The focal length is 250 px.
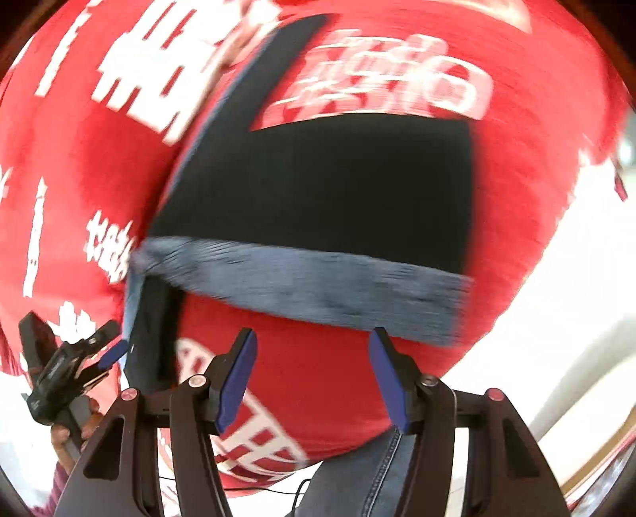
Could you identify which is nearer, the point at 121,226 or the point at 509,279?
the point at 509,279

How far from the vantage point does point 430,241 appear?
13.1 cm

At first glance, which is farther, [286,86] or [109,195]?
[109,195]

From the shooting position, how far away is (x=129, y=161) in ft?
1.016

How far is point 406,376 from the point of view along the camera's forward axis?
77 millimetres

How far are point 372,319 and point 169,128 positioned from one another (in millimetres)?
434

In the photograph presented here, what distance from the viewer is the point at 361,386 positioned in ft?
0.494

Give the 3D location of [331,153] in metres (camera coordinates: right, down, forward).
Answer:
(0.014, -0.086, 0.165)

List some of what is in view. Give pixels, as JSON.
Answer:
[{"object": "waistband", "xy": [318, 286]}, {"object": "pants", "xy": [318, 179]}]

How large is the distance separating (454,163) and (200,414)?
182mm

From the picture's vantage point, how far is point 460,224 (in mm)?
125

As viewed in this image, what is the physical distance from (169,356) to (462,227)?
13.78 inches

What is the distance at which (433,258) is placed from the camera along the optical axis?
0.424ft

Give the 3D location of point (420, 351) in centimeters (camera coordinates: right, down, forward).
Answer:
(6.9, 5.1, 14.0)

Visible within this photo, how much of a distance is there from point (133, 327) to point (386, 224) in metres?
0.481

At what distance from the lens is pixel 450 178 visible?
0.419ft

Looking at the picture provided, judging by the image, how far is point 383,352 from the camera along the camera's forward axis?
92 millimetres

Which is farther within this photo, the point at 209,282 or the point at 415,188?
the point at 209,282
